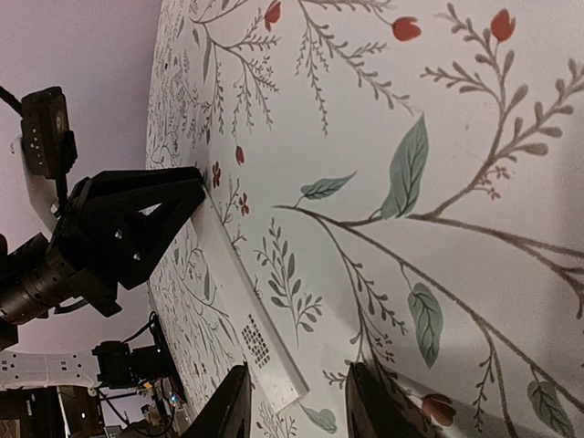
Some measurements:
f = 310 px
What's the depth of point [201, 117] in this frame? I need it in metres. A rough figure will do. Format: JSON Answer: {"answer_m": 0.22}
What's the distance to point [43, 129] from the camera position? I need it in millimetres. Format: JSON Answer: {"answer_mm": 134}
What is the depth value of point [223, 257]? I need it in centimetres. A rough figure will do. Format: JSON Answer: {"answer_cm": 19}
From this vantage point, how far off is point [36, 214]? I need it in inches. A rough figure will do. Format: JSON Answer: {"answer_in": 6}
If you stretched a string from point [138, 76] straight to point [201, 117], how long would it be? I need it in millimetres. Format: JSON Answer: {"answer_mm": 386}
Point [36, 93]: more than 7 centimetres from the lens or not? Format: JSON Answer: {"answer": true}
